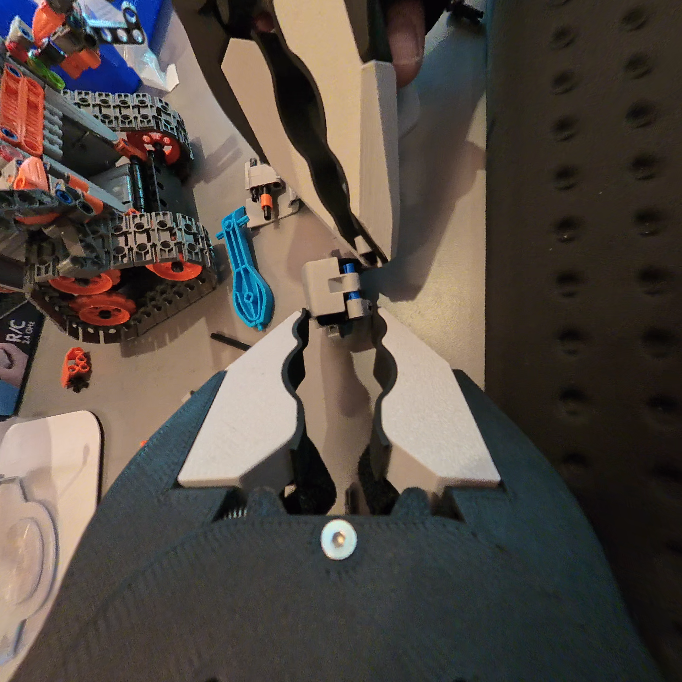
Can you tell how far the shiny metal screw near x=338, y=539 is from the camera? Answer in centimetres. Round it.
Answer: 5 cm
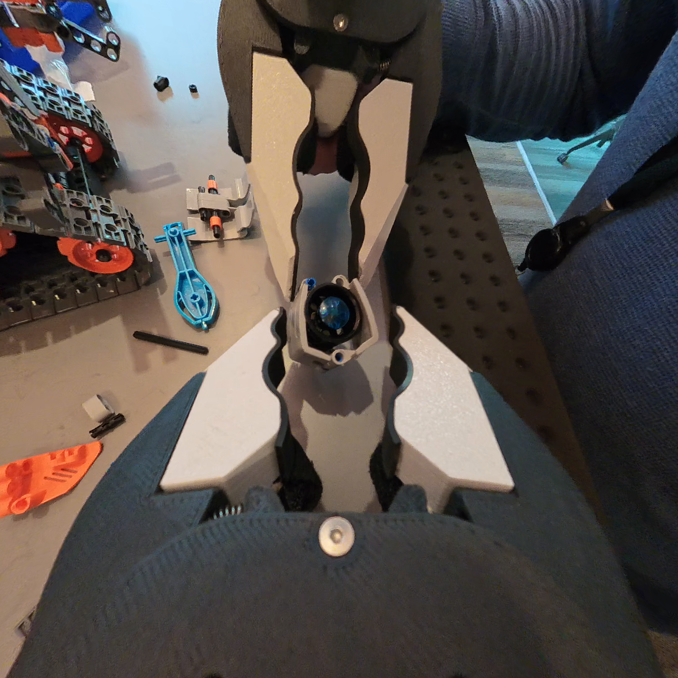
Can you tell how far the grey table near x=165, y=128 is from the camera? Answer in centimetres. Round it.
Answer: 27 cm
